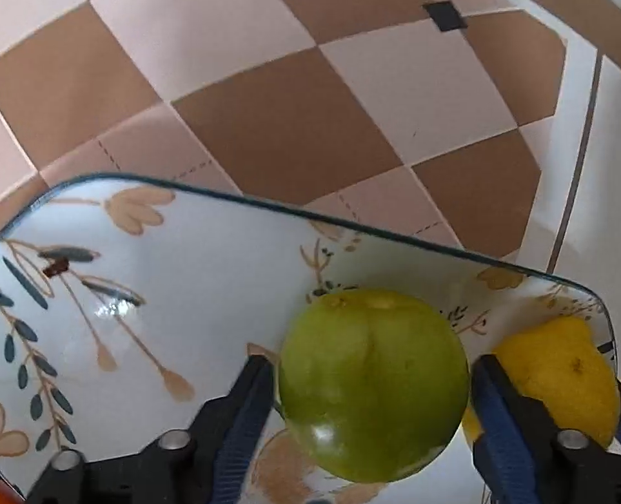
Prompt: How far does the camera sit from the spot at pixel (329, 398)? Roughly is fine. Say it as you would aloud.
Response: ninety-four millimetres

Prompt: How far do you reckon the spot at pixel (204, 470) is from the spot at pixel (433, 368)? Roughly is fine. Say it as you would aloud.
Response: sixty millimetres

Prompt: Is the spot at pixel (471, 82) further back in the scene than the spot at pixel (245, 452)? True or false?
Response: true

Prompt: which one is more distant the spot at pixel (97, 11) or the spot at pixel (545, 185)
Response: the spot at pixel (545, 185)

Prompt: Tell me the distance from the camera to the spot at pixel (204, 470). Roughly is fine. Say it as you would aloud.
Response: seventy-three millimetres

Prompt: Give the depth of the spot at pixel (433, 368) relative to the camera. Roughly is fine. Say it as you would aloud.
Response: ninety-three millimetres

